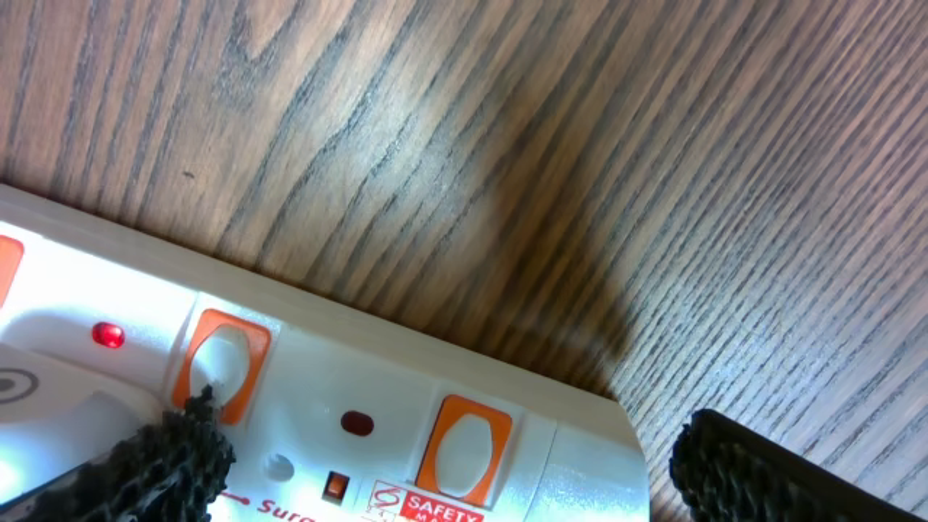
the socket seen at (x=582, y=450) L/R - Right.
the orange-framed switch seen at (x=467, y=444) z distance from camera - 10 cm.
